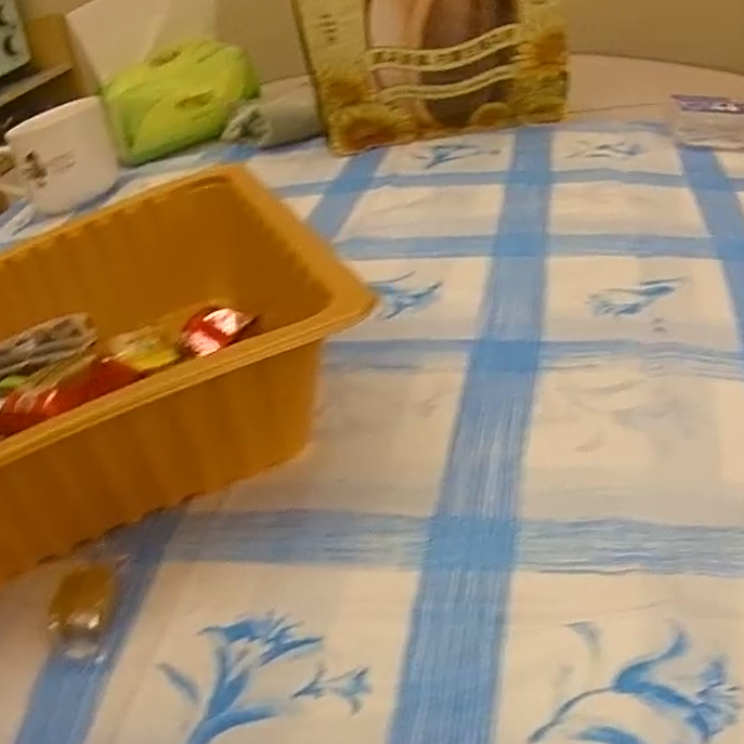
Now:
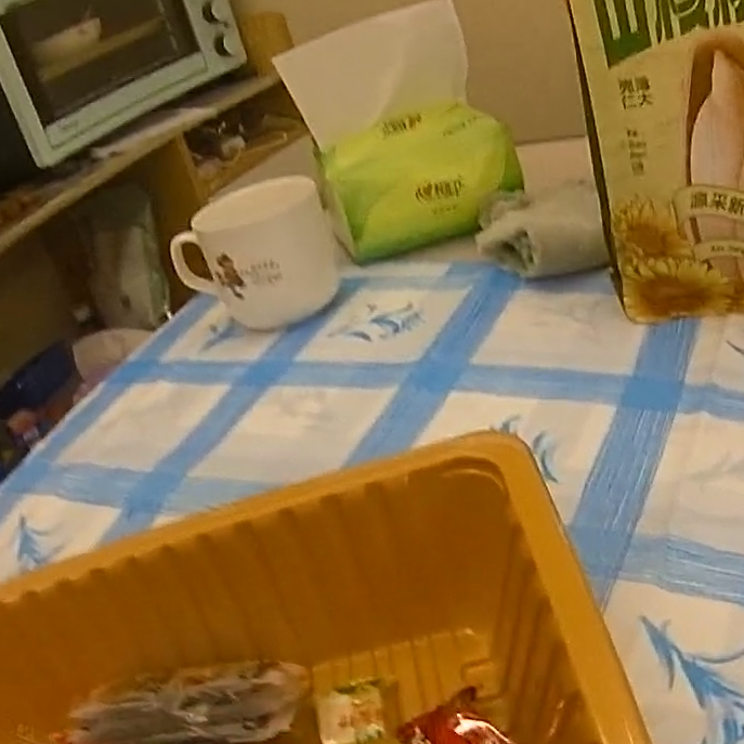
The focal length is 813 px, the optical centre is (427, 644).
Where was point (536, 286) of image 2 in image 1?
[268, 151]
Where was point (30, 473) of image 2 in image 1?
out of view
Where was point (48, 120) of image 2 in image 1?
out of view
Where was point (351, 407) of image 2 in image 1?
hidden
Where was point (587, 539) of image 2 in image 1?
hidden
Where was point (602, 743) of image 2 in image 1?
[284, 236]
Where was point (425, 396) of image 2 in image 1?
hidden
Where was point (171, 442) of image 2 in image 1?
out of view
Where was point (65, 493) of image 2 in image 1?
out of view
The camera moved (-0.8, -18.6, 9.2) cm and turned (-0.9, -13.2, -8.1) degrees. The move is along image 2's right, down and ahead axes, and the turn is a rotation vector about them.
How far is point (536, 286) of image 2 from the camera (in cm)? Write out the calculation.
In image 1: (268, 151)
Lens distortion: too large to triangulate
Depth ~ 46.3 cm
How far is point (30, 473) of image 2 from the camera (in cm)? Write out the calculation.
In image 1: out of view, so can't triangulate
Depth ~ 45.8 cm
